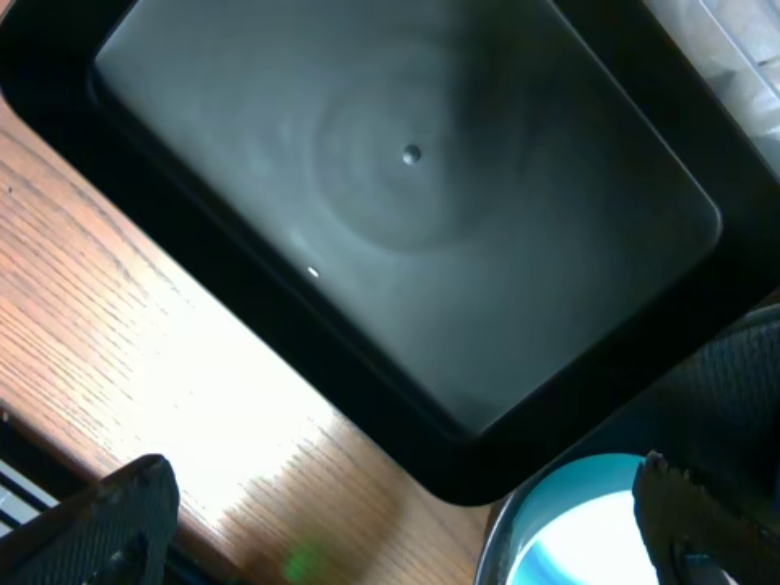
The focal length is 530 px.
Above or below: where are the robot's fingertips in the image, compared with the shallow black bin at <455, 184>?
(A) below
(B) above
(A)
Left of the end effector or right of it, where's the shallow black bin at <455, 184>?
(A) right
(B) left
(A)
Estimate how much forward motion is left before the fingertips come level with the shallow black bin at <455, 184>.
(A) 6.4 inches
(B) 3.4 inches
(A)
